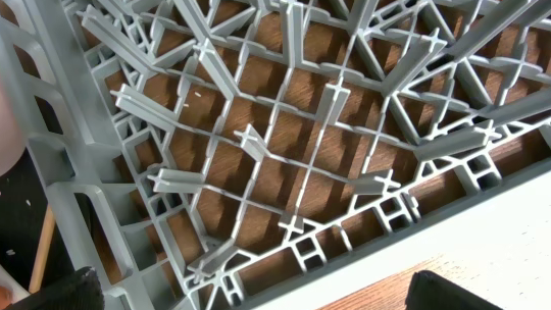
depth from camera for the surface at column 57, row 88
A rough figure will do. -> Roughly 9 in
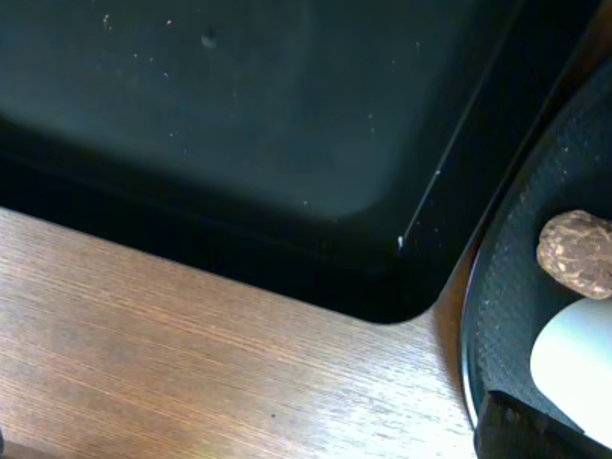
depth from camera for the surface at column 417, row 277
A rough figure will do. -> Roughly 10 in
